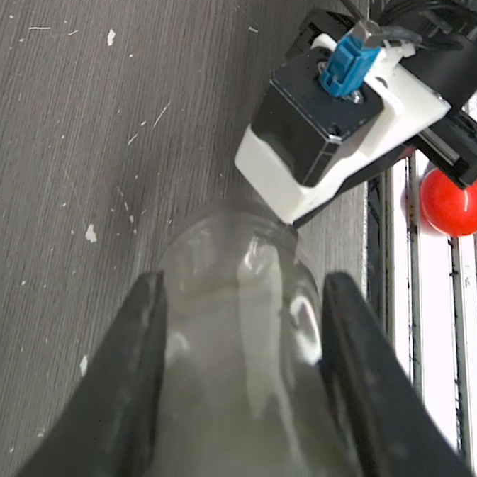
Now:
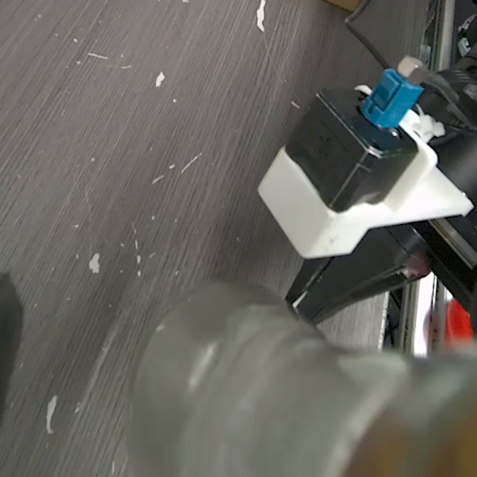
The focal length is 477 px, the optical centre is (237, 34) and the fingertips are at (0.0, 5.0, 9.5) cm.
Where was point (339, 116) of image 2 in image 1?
[296, 104]
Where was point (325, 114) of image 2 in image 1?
[282, 103]
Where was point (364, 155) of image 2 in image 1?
[326, 144]
